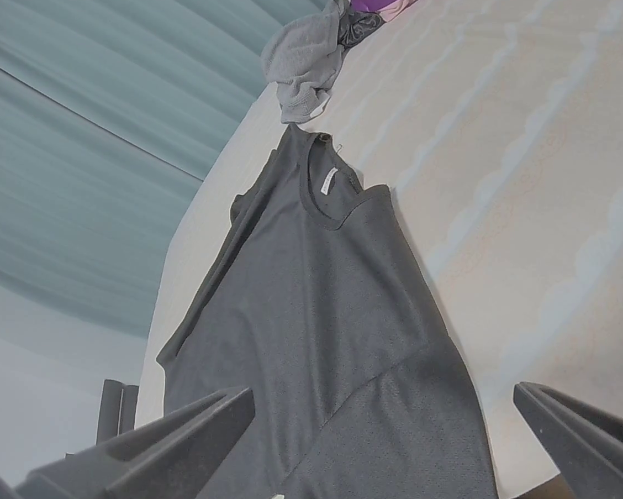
| true distance the spot at pixel column 177, row 106 to the spot at pixel column 482, row 246 | 68.9 in |
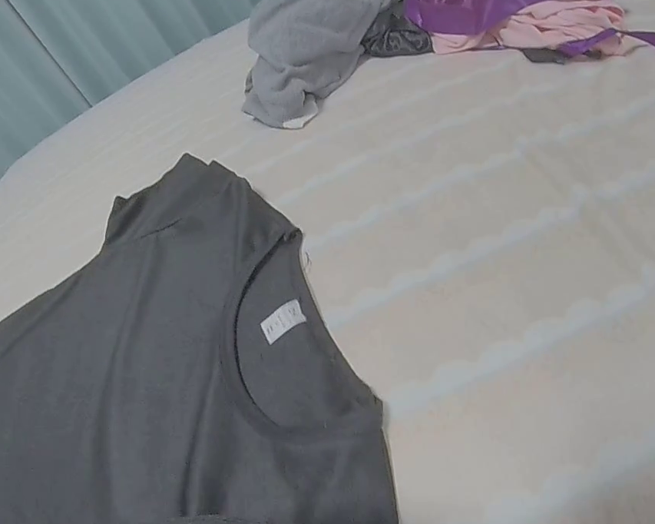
| true distance the spot at pixel column 176, row 287 to the spot at pixel column 127, row 93 | 40.7 in |
